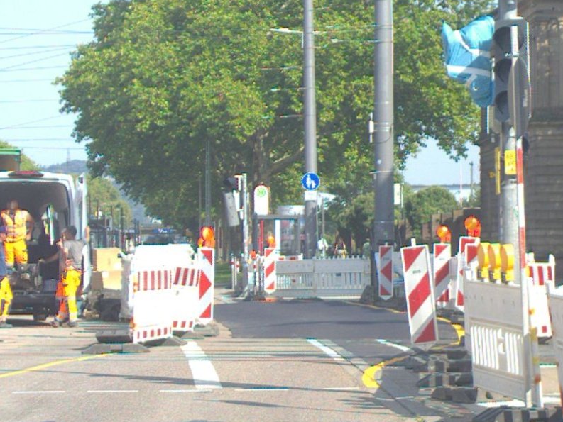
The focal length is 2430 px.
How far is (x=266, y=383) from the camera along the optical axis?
23.0m

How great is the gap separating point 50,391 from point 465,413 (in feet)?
14.7

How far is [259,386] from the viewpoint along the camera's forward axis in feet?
74.2

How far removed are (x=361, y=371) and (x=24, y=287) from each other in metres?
19.0

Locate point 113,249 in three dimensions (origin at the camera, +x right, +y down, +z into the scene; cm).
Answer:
(-340, 77, 4936)

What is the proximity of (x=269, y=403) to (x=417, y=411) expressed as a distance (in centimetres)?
126

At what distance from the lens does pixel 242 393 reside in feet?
71.2

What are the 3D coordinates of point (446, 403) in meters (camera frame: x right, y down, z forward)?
(1.36, 1.58, 19.97)

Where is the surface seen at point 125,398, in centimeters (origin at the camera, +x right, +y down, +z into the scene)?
(-137, 163, 2126)

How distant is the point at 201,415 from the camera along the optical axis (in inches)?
760

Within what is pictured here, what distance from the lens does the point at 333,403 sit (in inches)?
802

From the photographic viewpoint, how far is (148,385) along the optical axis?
22.8 metres

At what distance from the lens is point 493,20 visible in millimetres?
20832

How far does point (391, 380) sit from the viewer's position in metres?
23.4

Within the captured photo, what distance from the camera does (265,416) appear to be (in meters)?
19.2
